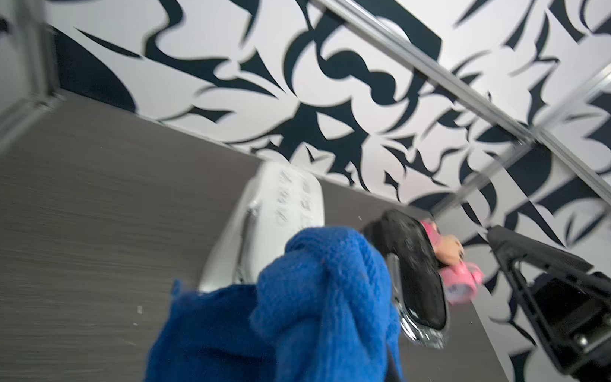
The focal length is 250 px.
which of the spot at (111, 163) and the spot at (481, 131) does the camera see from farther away the spot at (481, 131)
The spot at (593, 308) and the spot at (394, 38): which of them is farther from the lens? the spot at (394, 38)
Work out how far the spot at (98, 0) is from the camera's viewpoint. approximately 451 mm
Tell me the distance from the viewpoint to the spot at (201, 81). approximately 566 mm
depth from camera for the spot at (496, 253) approximately 186 mm
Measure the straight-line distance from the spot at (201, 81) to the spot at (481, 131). approximately 814 mm
